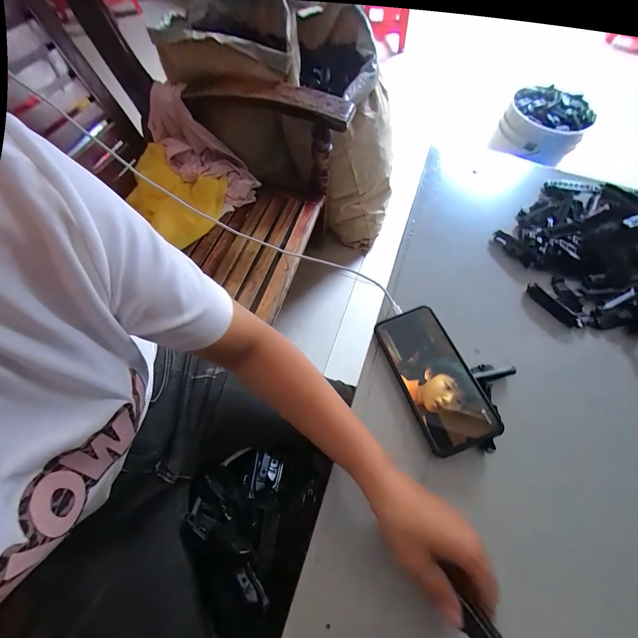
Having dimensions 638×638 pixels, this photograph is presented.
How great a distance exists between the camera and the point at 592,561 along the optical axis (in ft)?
1.06

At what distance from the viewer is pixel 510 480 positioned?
36.7 cm

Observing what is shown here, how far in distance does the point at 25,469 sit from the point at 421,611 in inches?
13.05

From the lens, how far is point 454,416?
0.33 meters

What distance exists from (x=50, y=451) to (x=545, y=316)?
56.0cm

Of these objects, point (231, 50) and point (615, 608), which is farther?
point (231, 50)

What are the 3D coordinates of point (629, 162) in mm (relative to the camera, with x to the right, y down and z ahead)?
(1289, -651, 1221)

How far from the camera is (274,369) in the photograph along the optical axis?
30.5cm

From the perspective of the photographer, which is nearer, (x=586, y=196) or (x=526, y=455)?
(x=526, y=455)

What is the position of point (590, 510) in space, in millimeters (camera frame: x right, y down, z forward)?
(313, 221, 339)

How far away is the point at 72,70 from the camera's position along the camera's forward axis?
65.4 centimetres

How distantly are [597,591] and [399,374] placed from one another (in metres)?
0.30

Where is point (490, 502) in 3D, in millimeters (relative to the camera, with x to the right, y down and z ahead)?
(216, 231, 370)

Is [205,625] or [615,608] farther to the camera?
[205,625]

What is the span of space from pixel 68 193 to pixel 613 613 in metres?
0.59

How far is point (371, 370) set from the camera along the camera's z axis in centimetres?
37.4

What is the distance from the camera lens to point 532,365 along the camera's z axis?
1.317 feet

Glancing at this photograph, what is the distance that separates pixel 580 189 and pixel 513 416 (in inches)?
16.64

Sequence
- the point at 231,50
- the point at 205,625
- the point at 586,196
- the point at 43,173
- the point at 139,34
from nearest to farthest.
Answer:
the point at 43,173 < the point at 205,625 < the point at 586,196 < the point at 231,50 < the point at 139,34

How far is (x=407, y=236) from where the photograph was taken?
1.558ft

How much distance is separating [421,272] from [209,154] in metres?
0.75

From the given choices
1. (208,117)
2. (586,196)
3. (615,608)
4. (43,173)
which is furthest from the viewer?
(208,117)

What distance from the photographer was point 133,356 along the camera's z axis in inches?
9.69
